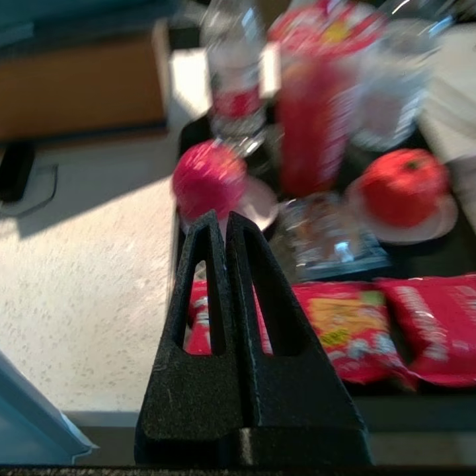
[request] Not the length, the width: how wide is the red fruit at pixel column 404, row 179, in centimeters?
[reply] Roughly 8.1 centimeters.
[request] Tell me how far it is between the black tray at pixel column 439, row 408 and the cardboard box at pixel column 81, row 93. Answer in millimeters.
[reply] Roughly 509 millimeters.
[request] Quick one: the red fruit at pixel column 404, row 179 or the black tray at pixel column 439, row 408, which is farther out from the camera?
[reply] The red fruit.
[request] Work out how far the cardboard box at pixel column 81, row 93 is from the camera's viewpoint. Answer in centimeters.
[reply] Roughly 54.8 centimeters.
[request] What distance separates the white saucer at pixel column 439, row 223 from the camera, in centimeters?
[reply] Roughly 43.5 centimeters.
